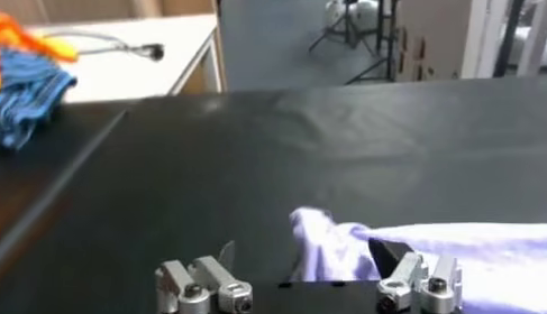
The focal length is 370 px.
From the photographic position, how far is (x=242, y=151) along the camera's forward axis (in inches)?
16.04

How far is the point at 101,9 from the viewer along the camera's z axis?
1699 mm

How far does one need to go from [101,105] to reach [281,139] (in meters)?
0.295

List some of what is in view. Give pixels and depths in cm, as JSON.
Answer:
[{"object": "shirt", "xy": [536, 261], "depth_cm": 24.8}]

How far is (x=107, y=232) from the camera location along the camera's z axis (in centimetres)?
32.0

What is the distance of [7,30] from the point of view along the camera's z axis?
52.5 cm

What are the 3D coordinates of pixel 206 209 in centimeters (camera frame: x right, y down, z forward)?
(-6.0, 4.7, 33.2)

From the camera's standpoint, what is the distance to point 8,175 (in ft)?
1.357

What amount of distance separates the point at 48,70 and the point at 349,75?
241.1 cm

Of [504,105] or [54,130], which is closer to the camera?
[504,105]

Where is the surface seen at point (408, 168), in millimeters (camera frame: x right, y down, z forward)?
(131, 11, 353)

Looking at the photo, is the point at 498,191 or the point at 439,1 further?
the point at 439,1

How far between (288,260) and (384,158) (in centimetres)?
16.0

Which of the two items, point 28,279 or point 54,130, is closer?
point 28,279

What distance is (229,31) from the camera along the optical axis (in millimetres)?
4067

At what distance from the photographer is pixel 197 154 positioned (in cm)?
41.4

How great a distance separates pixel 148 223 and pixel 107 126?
0.223 meters

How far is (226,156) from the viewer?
0.404m
